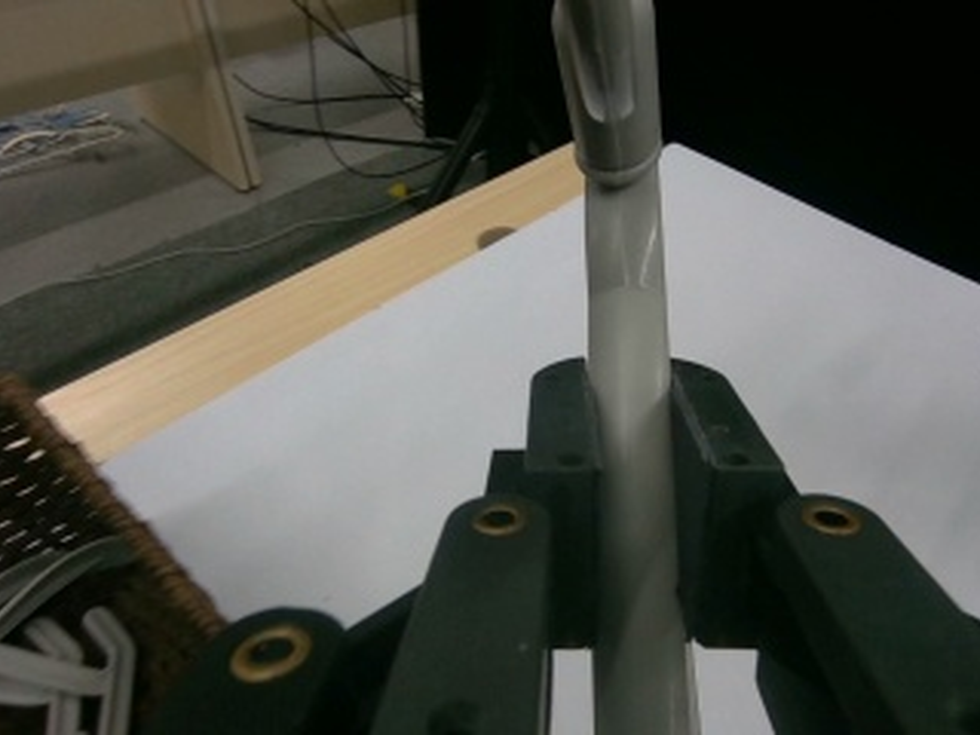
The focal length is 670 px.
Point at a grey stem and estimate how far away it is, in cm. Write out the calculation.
Location: (626, 289)
Edges: (588, 369), (668, 364)
Span in pixels = sqrt((668 - 588)**2 + (369 - 364)**2) = 80 px
True span ~ 1.3 cm
Distance = focal length * true span / span in pixels = 670 * 1.3 / 80 = 10.9 cm
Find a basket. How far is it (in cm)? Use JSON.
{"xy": [13, 491], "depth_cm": 29.4}
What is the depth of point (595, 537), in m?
0.08
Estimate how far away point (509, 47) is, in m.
1.42
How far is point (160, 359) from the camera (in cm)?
46.3
